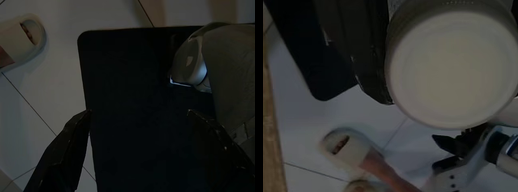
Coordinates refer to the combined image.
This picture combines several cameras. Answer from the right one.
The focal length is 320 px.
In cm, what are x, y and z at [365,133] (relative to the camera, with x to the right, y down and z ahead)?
(-8.2, 12.6, 107.6)

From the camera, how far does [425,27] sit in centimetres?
7.3

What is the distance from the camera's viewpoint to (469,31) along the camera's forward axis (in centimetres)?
7.3

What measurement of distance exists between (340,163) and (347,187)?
105mm

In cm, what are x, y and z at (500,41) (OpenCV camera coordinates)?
(2.5, -1.2, 7.3)

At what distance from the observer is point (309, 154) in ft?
3.301

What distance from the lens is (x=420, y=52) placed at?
0.075 meters

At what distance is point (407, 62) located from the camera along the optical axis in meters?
0.077

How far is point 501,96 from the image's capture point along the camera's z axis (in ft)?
0.265

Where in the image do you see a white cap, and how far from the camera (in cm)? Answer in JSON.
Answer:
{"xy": [455, 56], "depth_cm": 7.6}

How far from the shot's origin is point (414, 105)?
0.083 metres

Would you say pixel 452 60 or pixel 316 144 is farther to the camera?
pixel 316 144

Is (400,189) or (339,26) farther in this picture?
(400,189)

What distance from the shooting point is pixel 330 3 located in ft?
0.227

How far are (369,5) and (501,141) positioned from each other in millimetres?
438

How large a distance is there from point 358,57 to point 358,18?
0.011 m
